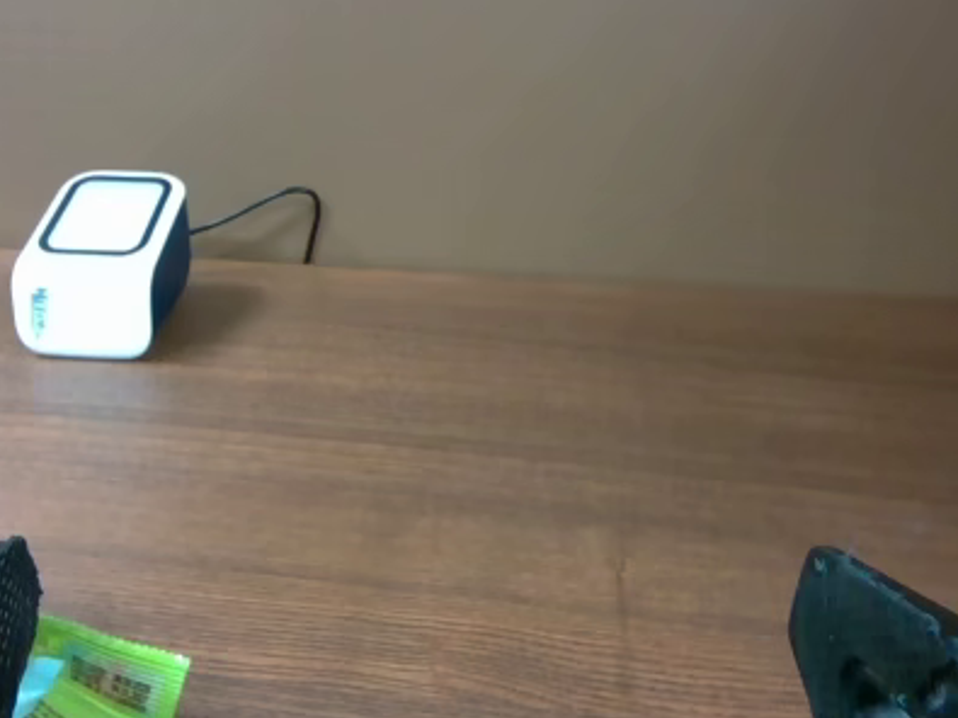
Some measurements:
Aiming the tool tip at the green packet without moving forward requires 10.6 cm to the left and 17.0 cm down.
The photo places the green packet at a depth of 27.6 cm.
